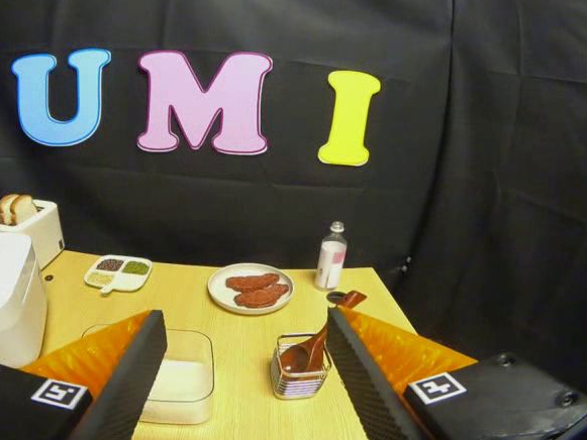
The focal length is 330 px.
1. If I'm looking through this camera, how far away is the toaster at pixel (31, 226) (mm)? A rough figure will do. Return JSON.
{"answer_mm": 586}
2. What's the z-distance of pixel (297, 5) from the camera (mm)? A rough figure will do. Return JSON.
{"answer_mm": 725}
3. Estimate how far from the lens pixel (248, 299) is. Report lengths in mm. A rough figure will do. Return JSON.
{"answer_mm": 692}
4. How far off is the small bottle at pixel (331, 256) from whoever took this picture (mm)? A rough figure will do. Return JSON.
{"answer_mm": 733}
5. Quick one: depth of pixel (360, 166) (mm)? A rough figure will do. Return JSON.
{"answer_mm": 944}
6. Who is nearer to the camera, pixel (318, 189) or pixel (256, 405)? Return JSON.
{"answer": "pixel (256, 405)"}
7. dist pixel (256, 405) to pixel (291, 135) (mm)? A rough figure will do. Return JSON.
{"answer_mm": 731}
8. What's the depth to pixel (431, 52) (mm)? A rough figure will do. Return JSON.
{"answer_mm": 890}
